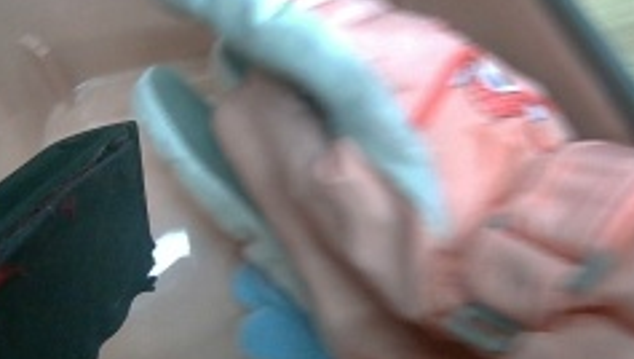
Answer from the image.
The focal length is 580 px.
Verify: the point at (292, 338) has smaller depth from the camera than the point at (97, 68). True or false?
true
Depth reading at the point at (426, 250)? In millimetres, please.
124 millimetres
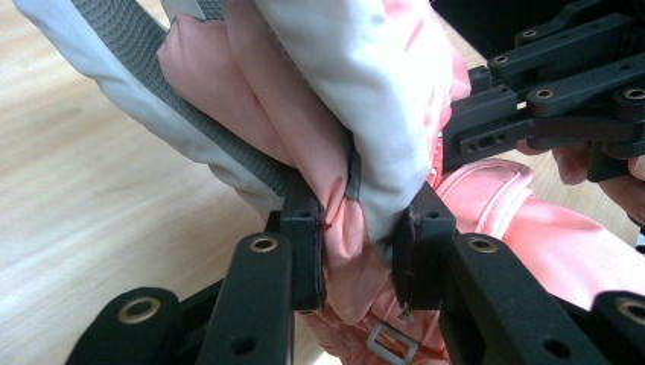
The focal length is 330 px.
Verify: the point at (125, 136) has smaller depth from the camera than the point at (99, 19). True or false?
false
Depth reading at the point at (209, 234)? In millimetres, please.
208 millimetres
